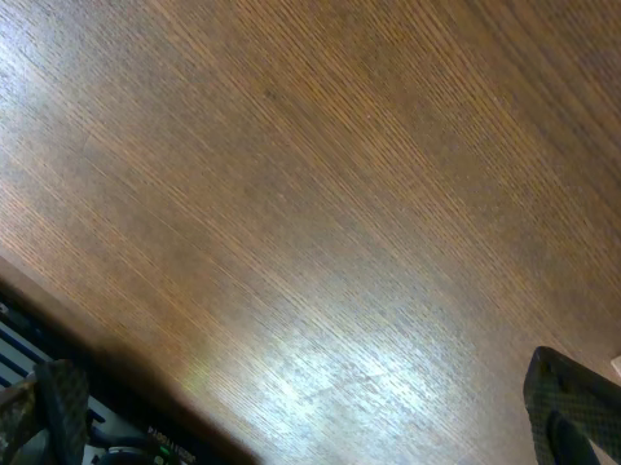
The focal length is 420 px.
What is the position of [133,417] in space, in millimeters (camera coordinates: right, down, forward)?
(-128, 135, 298)

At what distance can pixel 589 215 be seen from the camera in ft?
0.782

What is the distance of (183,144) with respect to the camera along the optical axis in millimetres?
233

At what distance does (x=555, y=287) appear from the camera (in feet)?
0.847

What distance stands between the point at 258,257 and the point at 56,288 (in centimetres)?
14.5

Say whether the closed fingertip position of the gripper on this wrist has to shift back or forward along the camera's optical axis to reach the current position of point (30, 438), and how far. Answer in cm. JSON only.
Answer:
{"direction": "back", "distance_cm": 2.5}

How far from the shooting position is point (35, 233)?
26.2 cm

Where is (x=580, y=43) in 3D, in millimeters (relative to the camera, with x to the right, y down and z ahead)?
(128, -90, 203)

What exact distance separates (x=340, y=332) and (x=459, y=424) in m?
0.119

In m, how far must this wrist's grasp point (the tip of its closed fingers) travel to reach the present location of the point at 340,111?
0.161

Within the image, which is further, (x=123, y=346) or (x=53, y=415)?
(x=123, y=346)

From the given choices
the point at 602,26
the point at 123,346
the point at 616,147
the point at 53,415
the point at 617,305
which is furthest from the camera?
the point at 123,346

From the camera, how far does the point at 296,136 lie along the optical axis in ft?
0.750

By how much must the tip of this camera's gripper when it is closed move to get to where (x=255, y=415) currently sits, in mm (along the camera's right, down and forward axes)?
(-37, 105, 222)

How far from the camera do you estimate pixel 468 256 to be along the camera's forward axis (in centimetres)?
25.3

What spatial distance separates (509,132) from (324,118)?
3.80 inches

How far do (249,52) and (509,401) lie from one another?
283mm

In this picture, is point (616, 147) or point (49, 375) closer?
point (49, 375)

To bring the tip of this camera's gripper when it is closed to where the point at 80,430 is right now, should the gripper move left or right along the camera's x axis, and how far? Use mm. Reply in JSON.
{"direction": "left", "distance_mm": 43}

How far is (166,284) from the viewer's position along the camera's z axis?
273 mm

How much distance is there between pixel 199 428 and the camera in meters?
0.325

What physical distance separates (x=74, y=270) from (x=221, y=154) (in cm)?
13.3

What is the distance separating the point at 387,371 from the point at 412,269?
82mm

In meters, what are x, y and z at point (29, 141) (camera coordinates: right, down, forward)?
(-0.164, -0.053, 0.237)

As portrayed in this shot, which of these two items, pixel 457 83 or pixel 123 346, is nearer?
pixel 457 83

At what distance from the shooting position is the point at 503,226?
0.244 m

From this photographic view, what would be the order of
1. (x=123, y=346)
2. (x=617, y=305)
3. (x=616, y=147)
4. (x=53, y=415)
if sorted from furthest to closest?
(x=123, y=346)
(x=617, y=305)
(x=616, y=147)
(x=53, y=415)
